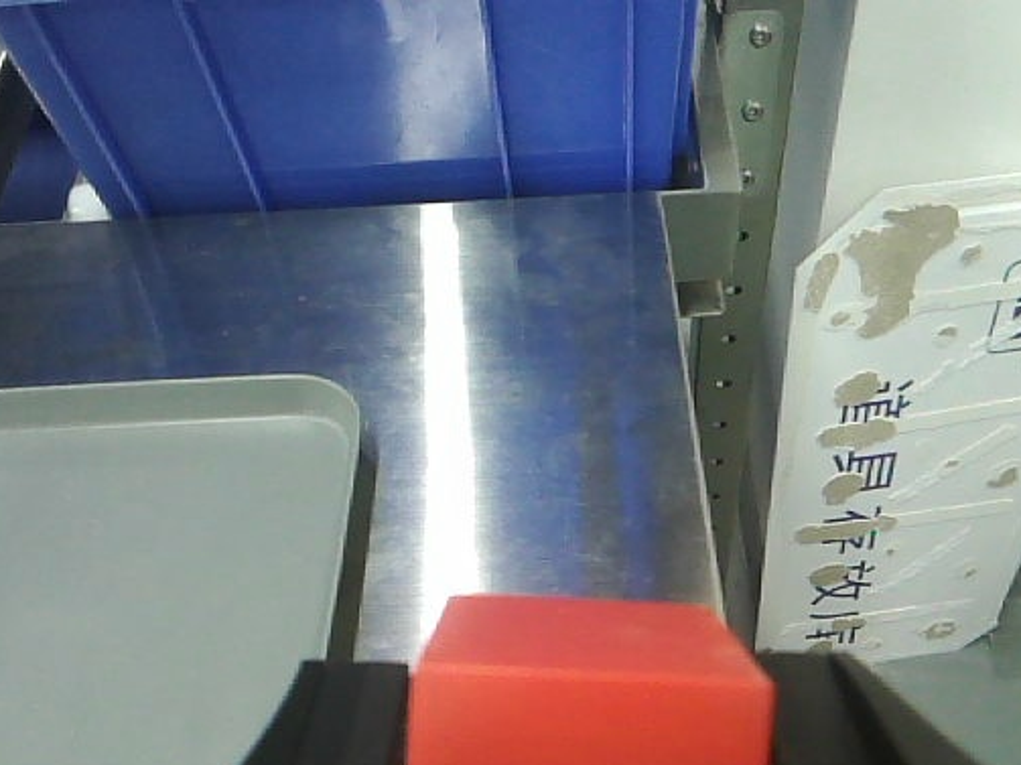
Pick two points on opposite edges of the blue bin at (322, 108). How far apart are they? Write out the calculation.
Physical size ≈ 31.0 cm
Endpoints: (45, 108), (685, 108)
Apparent size = 685 - 45 = 640 px
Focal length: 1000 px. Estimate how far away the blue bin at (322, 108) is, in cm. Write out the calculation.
Distance = focal length * physical size / apparent size = 1000 * 31.0 / 640 = 48.4 cm
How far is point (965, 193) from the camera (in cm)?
78.8
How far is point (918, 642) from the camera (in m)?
1.223
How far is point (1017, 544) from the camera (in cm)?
111.3
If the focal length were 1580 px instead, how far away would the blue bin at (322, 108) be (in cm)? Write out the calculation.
Distance = focal length * physical size / apparent size = 1580 * 31.0 / 640 = 76.5 cm
